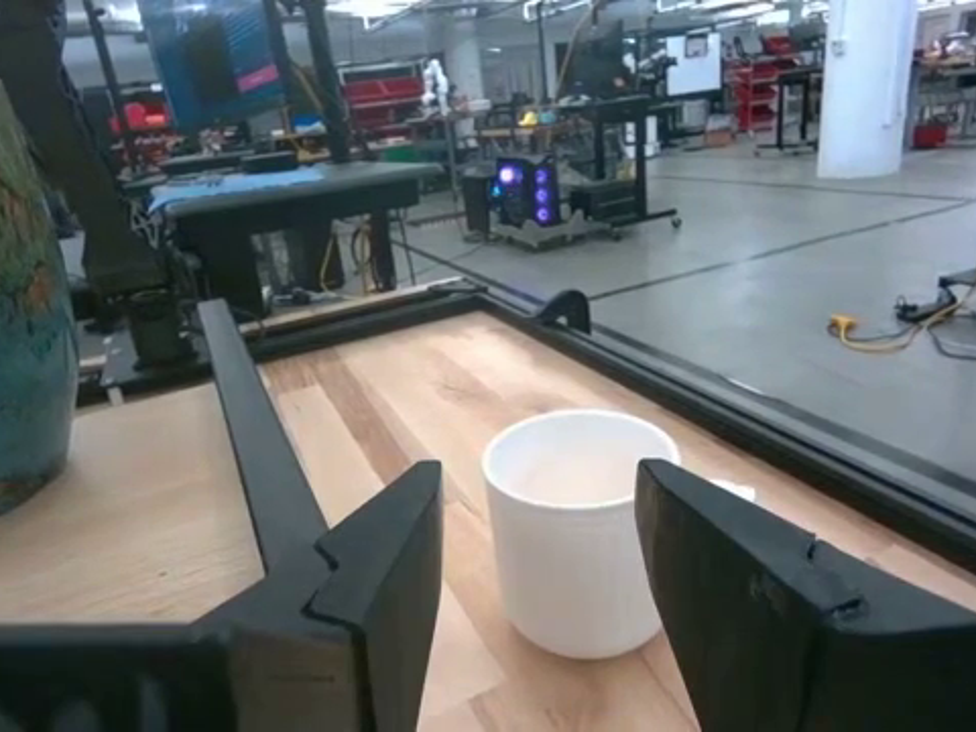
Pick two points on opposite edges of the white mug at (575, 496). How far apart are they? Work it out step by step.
Physical size ≈ 11.7 cm
Edge pixels: (555, 654), (587, 410)
Size in pixels = sqrt((587 - 555)^2 + (654 - 410)^2) = 246 px
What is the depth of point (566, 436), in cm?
33.3
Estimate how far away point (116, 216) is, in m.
0.599
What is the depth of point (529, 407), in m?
0.560
